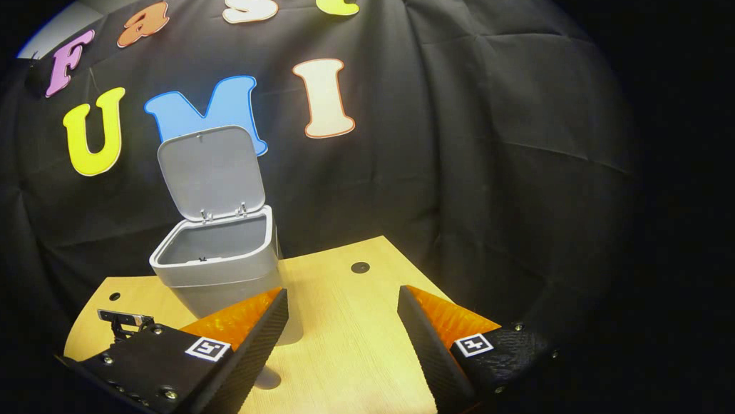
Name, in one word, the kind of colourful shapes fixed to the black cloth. Letters
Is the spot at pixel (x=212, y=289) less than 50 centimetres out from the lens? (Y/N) Y
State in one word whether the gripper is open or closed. Open
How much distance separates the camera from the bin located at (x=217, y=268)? Approx. 25.4 centimetres
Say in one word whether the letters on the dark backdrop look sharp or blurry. Sharp
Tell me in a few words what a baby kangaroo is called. A joey
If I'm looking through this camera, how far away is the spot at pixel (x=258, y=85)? Approx. 52.6 centimetres
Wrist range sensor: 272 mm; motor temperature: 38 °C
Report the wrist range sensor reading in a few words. 272 mm
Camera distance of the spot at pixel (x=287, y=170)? Approx. 67.2 centimetres
